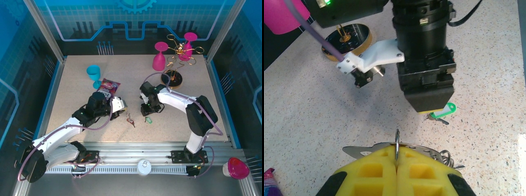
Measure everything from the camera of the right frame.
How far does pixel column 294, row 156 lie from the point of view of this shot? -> About 0.306 m
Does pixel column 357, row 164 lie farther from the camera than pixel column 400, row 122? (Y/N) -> N
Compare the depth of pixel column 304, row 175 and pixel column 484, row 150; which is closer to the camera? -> Pixel column 484, row 150
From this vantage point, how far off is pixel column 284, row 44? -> About 0.563 m
